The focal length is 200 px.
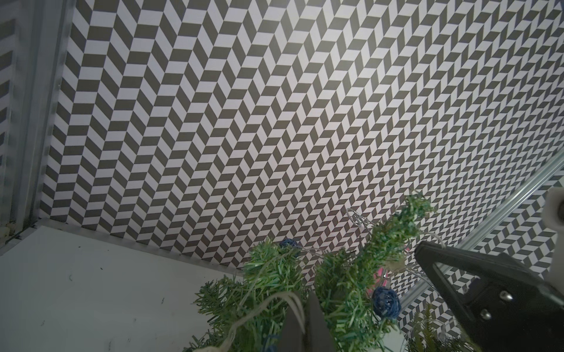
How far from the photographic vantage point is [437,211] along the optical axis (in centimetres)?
65.1

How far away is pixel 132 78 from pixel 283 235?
45.7 centimetres

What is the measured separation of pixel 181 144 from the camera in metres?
0.393

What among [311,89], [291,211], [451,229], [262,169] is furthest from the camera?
[451,229]

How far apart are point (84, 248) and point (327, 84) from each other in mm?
584

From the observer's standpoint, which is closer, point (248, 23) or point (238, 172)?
point (248, 23)

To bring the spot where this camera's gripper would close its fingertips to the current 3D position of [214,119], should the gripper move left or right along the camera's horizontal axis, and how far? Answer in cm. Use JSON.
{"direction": "left", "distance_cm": 14.6}

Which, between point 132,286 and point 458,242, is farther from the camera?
point 458,242

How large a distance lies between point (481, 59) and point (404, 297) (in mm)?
837

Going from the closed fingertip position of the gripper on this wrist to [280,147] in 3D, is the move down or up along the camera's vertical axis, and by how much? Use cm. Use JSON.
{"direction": "up", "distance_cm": 11.7}

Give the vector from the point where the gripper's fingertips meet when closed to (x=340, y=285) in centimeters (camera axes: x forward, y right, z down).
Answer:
(9.6, 5.0, 4.6)

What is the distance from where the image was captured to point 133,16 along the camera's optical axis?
0.296 meters

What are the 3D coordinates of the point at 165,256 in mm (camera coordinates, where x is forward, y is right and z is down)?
(487, -306, 178)

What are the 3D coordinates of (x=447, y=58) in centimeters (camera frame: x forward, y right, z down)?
(42.3, 34.0, -24.4)

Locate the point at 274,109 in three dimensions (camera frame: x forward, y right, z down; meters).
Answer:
(0.402, -0.030, -0.134)

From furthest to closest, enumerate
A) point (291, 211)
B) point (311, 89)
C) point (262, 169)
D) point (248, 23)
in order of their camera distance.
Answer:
point (291, 211) → point (262, 169) → point (311, 89) → point (248, 23)

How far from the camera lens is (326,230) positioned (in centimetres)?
58.9

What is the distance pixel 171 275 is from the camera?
46.1 cm

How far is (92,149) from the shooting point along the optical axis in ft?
1.189

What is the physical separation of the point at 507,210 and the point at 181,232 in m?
1.066

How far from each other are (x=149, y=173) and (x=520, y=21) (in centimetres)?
83.2

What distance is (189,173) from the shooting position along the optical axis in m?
0.423

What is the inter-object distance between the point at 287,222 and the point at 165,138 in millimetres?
344

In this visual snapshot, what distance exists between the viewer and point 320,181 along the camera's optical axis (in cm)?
50.7

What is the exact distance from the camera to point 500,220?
0.717 metres

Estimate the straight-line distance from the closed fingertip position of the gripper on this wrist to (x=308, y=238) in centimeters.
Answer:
51.1

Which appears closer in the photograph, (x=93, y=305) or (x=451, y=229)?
(x=93, y=305)
